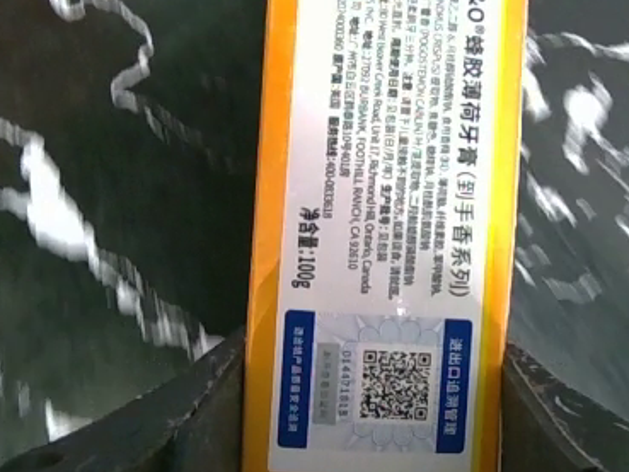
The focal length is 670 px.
- Tell me which of the point at (173, 28) and the point at (382, 430) sits nearer to the lens.
[a] the point at (382, 430)
[b] the point at (173, 28)
- a
- Find the real distance, not the image one, between the point at (425, 50) and the point at (75, 113).
[a] 3.8 cm
[b] 5.9 cm
[c] 14.1 cm
[d] 9.1 cm
- d
- Please compute the straight-line distance between the point at (341, 254) and the point at (0, 140).
[a] 6.5 cm
[b] 9.6 cm
[c] 3.0 cm
[d] 4.4 cm
- b
- Is the point at (75, 113) nearer the camera than the point at (425, 50), or is it the reverse?
[a] the point at (75, 113)
[b] the point at (425, 50)
- b
- Report the depth value at the point at (341, 254).
[a] 5.3 cm
[b] 11.5 cm
- b
- Distance from camera to the point at (0, 140): does it exceed 9.3 cm?
[a] No
[b] Yes
- b
- What distance is the point at (391, 29) from the camera at?
[a] 11.5 cm
[b] 20.2 cm
[c] 6.6 cm
[d] 3.8 cm
- a
